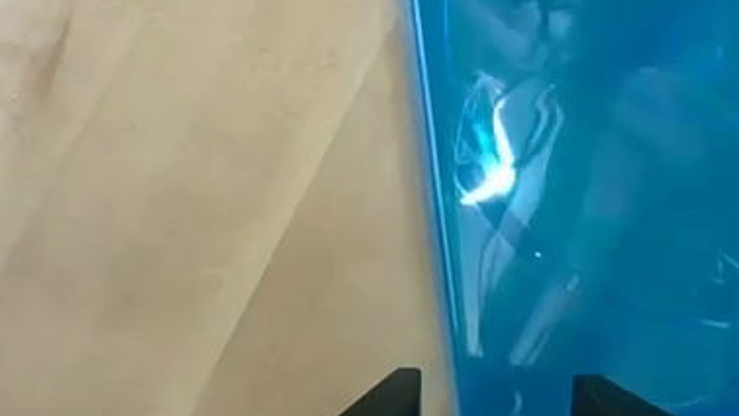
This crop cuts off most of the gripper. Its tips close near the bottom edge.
Is the blue case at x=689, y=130 on the left or right of the gripper as seen in the photo? Answer: right
Quick one: in the hand's frame, is the blue case up or down from the tool line, and how far in millimetres? Answer: up: 41 millimeters
what's the forward distance to the blue case from the fingertips along the gripper's axis
[millimetres] Answer: 54 millimeters
